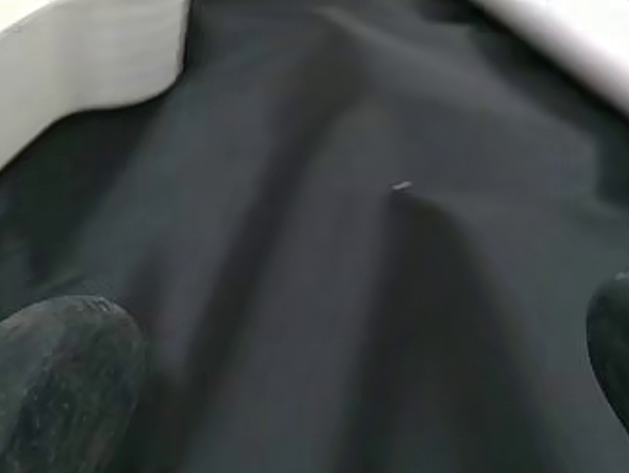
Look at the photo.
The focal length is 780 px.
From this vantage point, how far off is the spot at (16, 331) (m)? approx. 0.080 meters
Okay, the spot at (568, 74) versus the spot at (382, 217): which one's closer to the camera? the spot at (382, 217)
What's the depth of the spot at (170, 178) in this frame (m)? approx. 0.192 meters
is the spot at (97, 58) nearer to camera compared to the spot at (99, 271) no
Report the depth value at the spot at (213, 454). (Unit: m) approx. 0.130 meters
